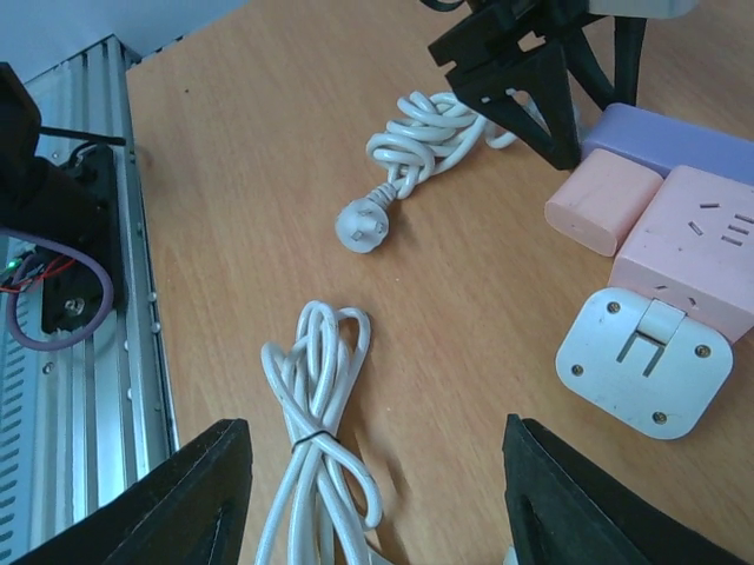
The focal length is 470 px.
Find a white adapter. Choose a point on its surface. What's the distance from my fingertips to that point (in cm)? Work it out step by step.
Where the fingertips would meet: pixel (376, 443), depth: about 9.5 cm
White adapter: pixel (634, 356), depth: about 21.5 cm
Forward = object depth - fingertip depth = 21.5 - 9.5 = 12.0 cm
Right of the fingertips: about 12.1 cm
Down from the fingertips: about 0.2 cm
Distance = sqrt(forward^2 + right^2 + down^2) = sqrt(12.0^2 + 12.1^2 + 0.2^2) = 17.0 cm
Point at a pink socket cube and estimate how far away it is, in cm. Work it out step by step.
Location: (687, 253)
Edge pixels: (677, 307), (736, 181)
Span in the image = sqrt((736 - 677)^2 + (307 - 181)^2) = 139 px
Actual span: about 6.4 cm
Depth = focal length * actual span / span in the image = 470 * 6.4 / 139 = 21.6 cm
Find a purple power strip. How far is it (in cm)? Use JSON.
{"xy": [657, 141], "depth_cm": 23.9}
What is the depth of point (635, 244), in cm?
20.9
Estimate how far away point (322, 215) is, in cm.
35.0
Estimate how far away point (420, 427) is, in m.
0.26
